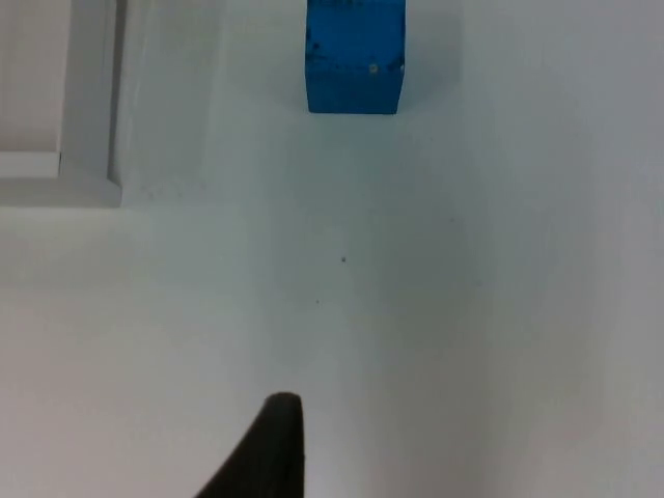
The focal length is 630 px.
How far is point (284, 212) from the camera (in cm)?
35.6
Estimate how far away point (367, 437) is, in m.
0.33
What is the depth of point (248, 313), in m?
0.34
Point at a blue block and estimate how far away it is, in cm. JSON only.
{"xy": [356, 36], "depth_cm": 31.9}
